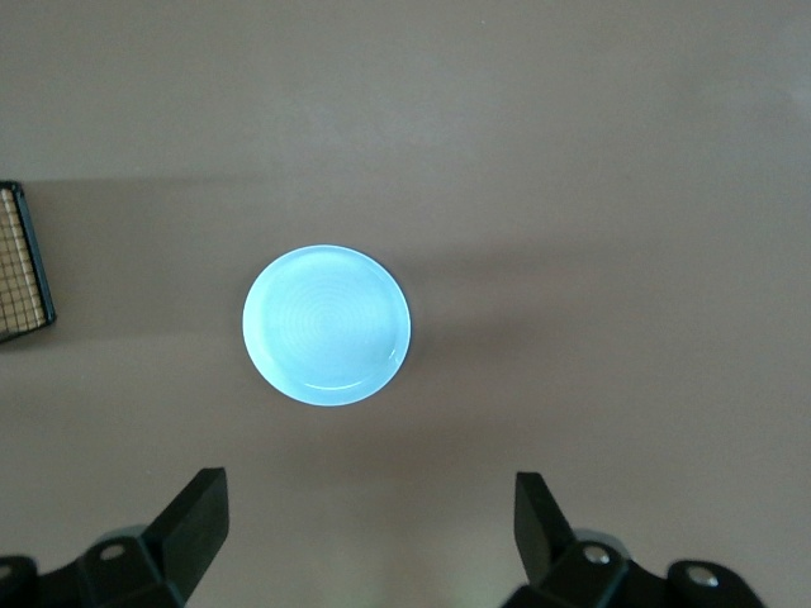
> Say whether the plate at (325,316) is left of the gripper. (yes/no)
Yes
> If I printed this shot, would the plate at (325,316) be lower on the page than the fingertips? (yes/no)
No
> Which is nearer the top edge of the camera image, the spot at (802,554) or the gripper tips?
The gripper tips
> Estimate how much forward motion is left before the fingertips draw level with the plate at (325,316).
39.7 cm
